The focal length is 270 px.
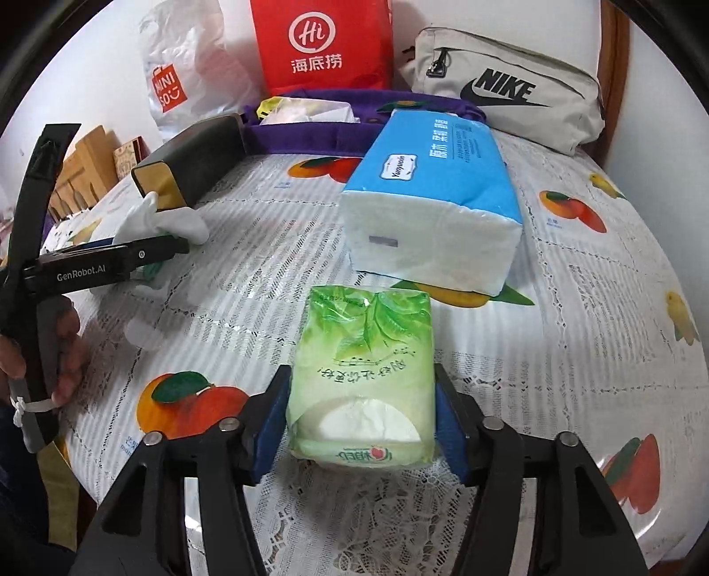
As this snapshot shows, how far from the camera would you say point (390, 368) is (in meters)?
0.097

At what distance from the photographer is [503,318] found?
0.443 feet

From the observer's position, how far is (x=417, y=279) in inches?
5.79

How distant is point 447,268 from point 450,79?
0.379m

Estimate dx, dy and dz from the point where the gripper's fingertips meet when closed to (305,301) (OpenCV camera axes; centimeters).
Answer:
(-3.1, -3.6, 1.8)

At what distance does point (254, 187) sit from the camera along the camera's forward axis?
234 millimetres

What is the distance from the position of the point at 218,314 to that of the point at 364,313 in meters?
0.092

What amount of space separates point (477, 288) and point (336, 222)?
0.354 feet

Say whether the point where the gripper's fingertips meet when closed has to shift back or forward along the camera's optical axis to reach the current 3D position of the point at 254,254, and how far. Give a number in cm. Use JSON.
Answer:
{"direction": "forward", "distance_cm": 4.5}

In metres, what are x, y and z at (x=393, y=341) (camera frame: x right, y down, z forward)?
(0.013, 0.015, 0.104)

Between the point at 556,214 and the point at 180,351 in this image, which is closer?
the point at 180,351

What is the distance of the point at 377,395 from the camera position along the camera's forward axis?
0.091 metres

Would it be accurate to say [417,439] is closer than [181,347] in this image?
Yes

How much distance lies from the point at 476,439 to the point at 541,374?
0.245 feet

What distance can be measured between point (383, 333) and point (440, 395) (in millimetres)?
32

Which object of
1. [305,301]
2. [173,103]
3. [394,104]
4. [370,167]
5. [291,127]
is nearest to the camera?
[370,167]

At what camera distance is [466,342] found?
129 mm

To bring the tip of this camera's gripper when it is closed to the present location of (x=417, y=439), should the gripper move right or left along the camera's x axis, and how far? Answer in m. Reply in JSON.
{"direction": "right", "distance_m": 0.018}

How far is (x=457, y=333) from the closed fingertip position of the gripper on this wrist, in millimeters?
52

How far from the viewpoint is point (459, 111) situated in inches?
10.77

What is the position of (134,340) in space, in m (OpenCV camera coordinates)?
(-0.152, 0.027, 0.136)

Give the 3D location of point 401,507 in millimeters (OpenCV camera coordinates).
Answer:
(16, 82, 85)

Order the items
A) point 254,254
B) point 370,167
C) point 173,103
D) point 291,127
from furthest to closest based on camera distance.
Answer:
point 173,103 → point 291,127 → point 254,254 → point 370,167

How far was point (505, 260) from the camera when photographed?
122 mm

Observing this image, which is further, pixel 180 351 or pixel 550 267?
pixel 550 267

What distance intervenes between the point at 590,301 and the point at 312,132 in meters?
0.294

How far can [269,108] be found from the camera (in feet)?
1.061
